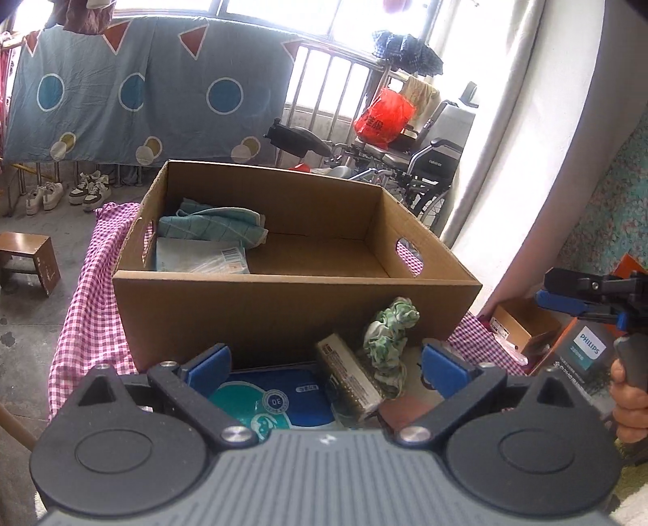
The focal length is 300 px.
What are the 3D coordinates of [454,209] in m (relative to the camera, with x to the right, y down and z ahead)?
(0.543, -0.273, 1.170)

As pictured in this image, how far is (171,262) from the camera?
13.37 inches

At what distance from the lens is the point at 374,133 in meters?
1.39

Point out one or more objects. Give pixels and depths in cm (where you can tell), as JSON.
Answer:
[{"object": "small grey packet", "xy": [348, 374], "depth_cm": 23.7}, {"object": "wooden stool", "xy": [26, 261]}, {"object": "flat blue pack", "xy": [276, 399], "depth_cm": 22.0}, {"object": "open cardboard box", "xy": [284, 300], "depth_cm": 23.9}, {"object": "pink checked cloth", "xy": [85, 291], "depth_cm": 25.7}, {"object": "folded teal towel", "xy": [211, 225], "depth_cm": 39.5}]

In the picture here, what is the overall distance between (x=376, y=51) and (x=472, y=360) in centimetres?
165.0

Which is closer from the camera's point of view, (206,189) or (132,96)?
(206,189)

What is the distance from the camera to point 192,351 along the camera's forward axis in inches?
9.70

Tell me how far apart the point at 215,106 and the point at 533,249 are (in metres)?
1.72

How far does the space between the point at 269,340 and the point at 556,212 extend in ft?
3.88

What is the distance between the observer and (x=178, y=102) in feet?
4.29

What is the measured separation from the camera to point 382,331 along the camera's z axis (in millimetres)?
240

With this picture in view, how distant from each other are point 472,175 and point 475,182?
0.03m

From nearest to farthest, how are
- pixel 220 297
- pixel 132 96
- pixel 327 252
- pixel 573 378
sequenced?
pixel 220 297 → pixel 327 252 → pixel 573 378 → pixel 132 96

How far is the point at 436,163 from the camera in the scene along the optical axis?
1.28m

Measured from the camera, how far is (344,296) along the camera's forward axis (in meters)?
0.26

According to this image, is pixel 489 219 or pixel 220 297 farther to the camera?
pixel 489 219

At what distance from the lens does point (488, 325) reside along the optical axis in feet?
3.68

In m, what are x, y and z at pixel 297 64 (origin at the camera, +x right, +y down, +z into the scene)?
(-0.164, -1.254, 1.479)
